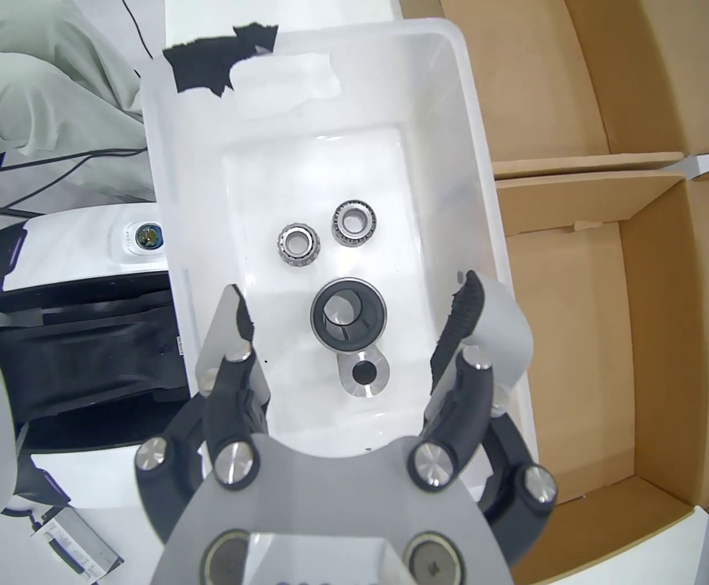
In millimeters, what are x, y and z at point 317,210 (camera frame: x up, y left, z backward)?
(63, 26, -243)

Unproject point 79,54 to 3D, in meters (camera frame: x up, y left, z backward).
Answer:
(0.366, 0.433, -0.381)

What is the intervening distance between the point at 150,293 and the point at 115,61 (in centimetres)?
44.3

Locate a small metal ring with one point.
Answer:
(299, 244)

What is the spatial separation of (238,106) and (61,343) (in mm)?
554

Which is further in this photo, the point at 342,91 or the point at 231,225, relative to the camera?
the point at 231,225

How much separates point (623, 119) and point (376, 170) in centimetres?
25.7

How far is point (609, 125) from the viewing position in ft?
0.810

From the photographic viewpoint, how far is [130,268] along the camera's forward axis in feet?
1.460

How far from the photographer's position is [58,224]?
45.4 centimetres

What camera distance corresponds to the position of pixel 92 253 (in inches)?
17.36

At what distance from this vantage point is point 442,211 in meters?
0.210

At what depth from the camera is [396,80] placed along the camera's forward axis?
19.0 centimetres

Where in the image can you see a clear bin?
[477,165]

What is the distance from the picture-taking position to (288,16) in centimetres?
24.4

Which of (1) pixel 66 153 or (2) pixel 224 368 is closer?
(2) pixel 224 368

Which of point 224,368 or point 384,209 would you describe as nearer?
point 224,368

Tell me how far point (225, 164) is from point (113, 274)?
0.368m

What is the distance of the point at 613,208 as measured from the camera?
0.221 meters
